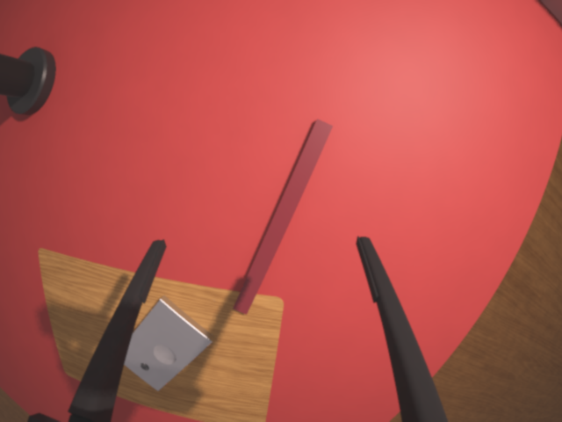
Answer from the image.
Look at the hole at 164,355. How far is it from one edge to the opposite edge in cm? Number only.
2.9

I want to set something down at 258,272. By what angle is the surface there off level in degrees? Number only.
0

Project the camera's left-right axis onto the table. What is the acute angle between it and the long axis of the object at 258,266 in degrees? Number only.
66

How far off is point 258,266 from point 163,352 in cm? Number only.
17.0

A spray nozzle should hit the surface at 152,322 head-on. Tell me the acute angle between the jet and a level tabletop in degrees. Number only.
90

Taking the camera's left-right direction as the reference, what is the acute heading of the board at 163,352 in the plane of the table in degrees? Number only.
48

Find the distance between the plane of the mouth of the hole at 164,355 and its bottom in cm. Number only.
1.0

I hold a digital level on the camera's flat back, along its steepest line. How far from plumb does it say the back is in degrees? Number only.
80

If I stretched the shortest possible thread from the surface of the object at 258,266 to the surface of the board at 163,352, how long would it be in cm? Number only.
4.7

